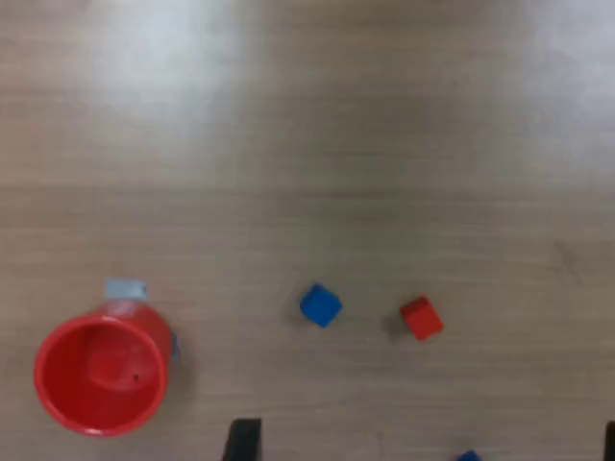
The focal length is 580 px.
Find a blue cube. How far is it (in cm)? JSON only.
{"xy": [321, 304], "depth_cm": 48.4}
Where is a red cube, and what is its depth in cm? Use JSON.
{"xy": [419, 314], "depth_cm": 49.1}
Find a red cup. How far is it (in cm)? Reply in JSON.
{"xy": [101, 369], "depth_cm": 50.2}
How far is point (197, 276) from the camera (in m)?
0.501
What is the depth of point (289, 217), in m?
0.498
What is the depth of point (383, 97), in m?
0.488
